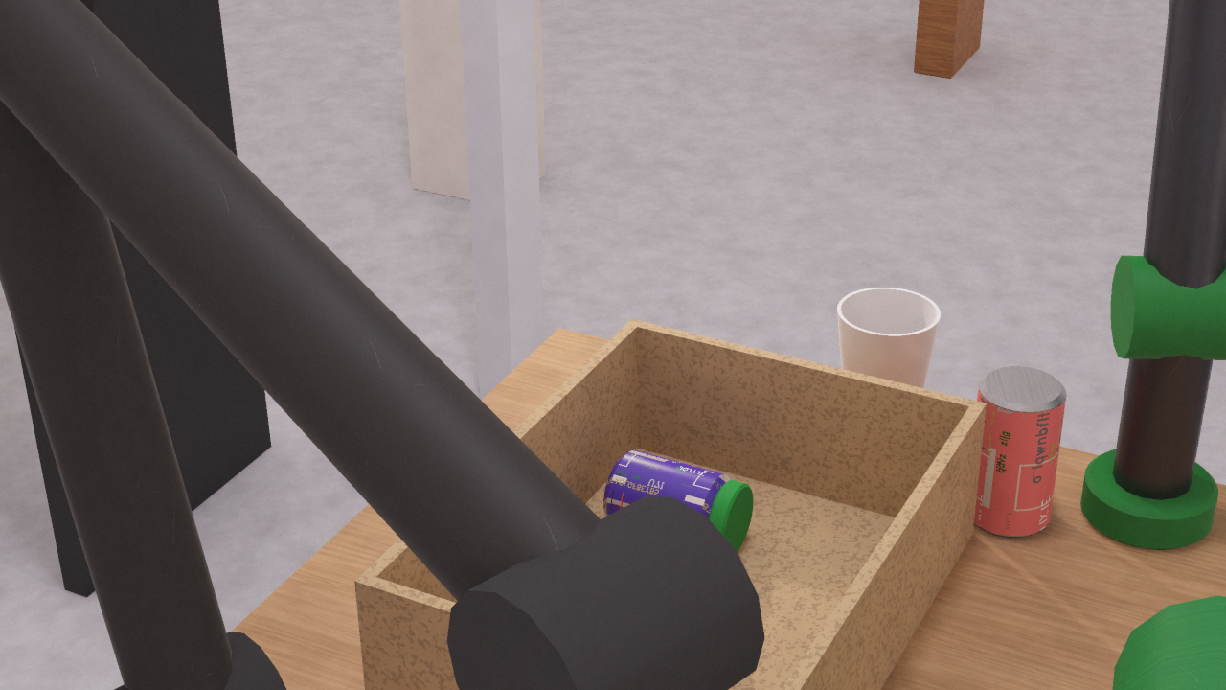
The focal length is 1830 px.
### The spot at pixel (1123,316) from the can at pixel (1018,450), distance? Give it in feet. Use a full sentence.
The distance of the spot at pixel (1123,316) from the can at pixel (1018,450) is about 0.4 ft.

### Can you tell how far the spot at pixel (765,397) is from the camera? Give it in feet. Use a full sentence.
The z-distance from the camera to the spot at pixel (765,397) is 4.8 ft.

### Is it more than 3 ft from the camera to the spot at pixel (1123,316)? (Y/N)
Y

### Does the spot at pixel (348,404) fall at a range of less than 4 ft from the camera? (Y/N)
Y

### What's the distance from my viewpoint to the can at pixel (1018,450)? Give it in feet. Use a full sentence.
Relative to the camera, the can at pixel (1018,450) sits at a depth of 4.6 ft.

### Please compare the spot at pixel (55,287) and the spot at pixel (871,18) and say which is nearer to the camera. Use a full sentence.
Out of the spot at pixel (55,287) and the spot at pixel (871,18), closest to the camera is the spot at pixel (55,287).

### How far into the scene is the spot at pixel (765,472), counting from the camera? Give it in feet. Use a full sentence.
The camera is separated from the spot at pixel (765,472) by 4.9 ft.

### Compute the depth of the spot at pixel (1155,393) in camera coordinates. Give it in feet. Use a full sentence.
The z-distance from the camera to the spot at pixel (1155,393) is 4.5 ft.

